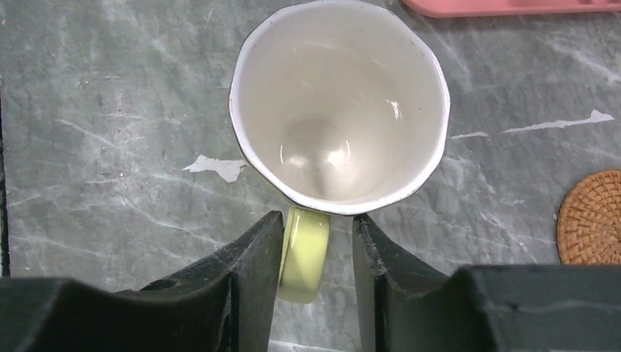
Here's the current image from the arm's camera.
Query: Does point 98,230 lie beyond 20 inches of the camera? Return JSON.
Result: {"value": false}
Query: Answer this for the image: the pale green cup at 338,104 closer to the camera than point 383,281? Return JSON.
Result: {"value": false}
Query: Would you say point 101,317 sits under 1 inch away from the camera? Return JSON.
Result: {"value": false}
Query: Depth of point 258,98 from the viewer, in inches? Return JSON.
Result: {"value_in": 5.5}
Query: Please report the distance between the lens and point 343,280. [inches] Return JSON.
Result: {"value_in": 9.2}
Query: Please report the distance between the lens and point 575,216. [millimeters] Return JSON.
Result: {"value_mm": 252}
